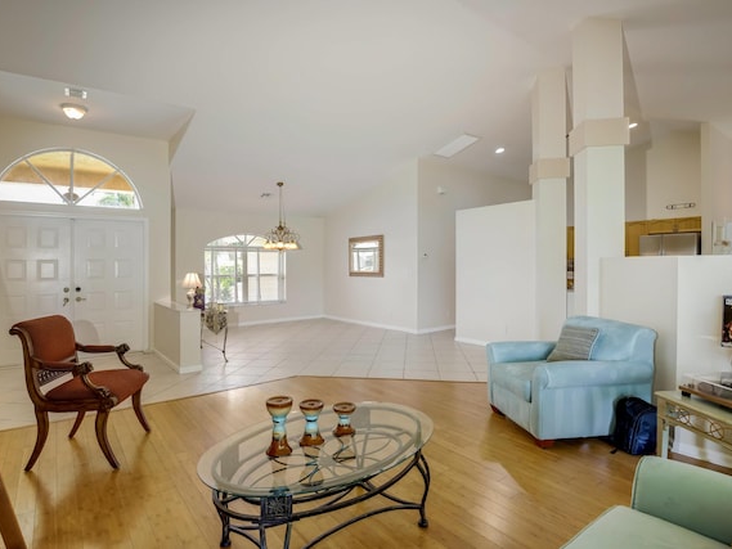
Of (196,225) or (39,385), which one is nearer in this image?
(39,385)

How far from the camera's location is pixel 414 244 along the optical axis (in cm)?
733

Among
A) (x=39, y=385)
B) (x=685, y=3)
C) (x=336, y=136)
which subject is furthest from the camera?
(x=336, y=136)

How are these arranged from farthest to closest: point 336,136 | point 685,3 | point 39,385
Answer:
point 336,136
point 685,3
point 39,385

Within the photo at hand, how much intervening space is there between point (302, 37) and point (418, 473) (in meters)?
3.90

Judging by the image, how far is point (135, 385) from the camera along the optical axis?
2.92m

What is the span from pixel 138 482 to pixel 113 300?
13.9 feet

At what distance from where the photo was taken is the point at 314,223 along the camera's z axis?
950 cm

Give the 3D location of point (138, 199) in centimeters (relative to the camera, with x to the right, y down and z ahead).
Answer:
(-346, -113, 595)

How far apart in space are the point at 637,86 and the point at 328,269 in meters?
6.72

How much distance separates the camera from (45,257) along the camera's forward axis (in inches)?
210

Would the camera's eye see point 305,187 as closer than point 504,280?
No

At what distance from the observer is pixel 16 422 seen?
332 cm

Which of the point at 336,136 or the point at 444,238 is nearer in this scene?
the point at 336,136

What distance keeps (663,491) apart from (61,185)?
696 cm

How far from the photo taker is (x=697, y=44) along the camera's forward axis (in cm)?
362

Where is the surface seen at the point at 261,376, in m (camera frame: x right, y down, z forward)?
(-1.25, 1.22, 4.71)

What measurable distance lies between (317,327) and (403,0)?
6.14 meters

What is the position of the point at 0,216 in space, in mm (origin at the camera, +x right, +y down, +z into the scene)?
(-4711, -745, 5034)

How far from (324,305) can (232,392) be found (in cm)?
570

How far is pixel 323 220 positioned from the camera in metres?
9.61

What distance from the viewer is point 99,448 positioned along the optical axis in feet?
9.41

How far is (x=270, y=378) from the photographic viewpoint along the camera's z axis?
4.60m
